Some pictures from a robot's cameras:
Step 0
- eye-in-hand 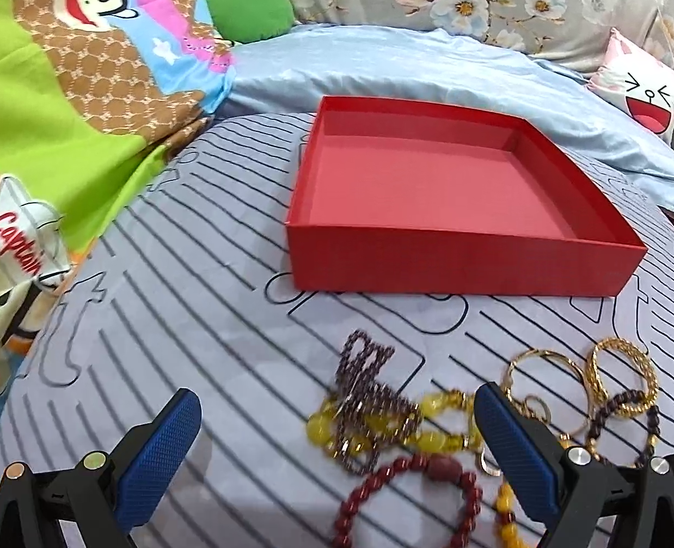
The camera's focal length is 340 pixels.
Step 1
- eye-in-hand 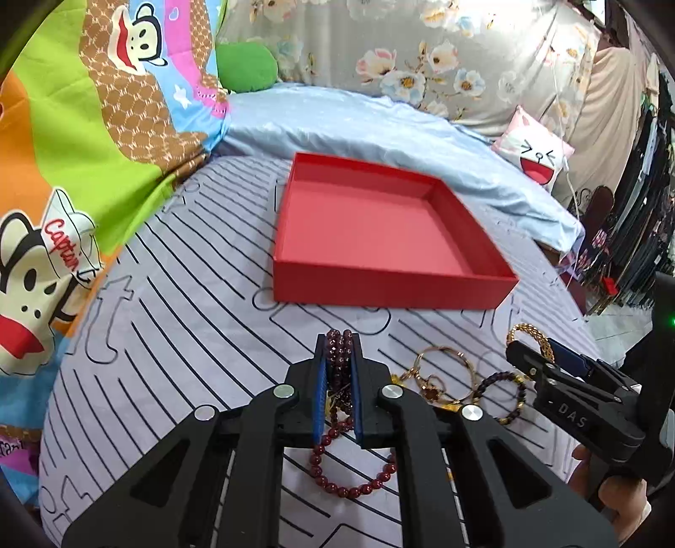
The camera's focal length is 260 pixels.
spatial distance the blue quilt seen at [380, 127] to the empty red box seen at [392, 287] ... 62.2 cm.
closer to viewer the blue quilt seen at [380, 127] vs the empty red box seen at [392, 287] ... The empty red box.
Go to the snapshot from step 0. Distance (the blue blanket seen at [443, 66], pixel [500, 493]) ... 73.0 cm.
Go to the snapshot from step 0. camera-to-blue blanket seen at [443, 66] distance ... 58.3 cm.
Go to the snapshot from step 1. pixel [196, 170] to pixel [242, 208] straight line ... 19.4 cm.
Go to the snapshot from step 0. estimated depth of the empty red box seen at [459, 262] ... 17.3 cm.
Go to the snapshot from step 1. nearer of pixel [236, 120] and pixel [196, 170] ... Pixel [196, 170].
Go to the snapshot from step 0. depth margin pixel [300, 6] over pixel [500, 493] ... 82.4 cm.
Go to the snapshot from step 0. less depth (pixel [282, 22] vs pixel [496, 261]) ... Pixel [496, 261].
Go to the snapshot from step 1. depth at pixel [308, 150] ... 50.3 cm.
